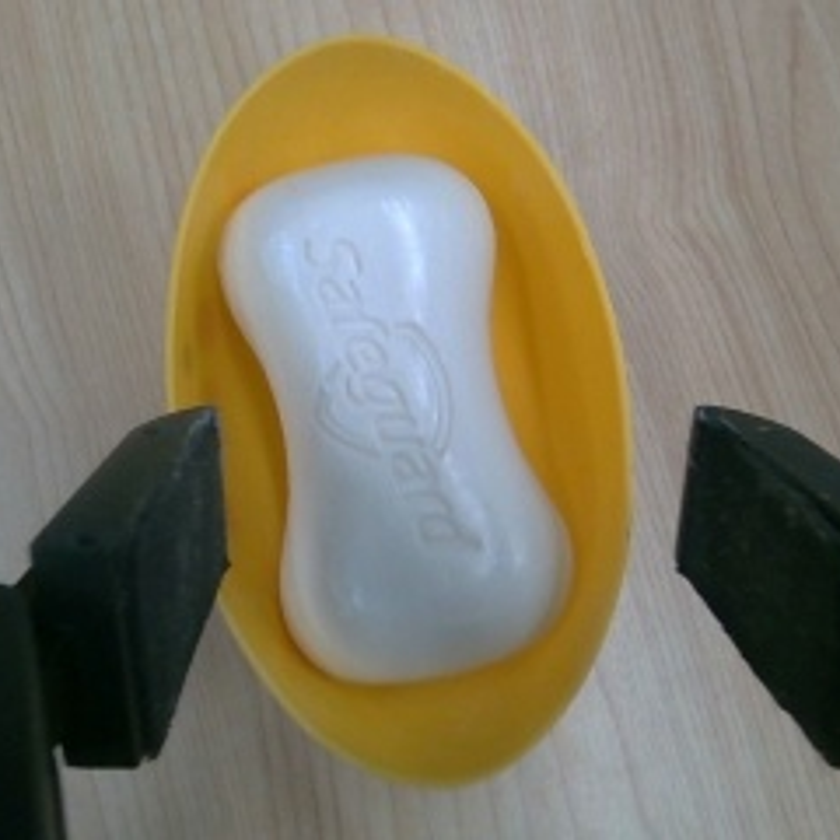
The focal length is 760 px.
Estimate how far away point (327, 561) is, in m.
0.12
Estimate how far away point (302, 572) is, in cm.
12.7
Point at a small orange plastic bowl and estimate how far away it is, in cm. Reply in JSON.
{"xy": [463, 708], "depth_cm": 12.9}
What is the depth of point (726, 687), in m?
0.17
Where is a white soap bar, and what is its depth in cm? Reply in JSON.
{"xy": [425, 551], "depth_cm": 12.2}
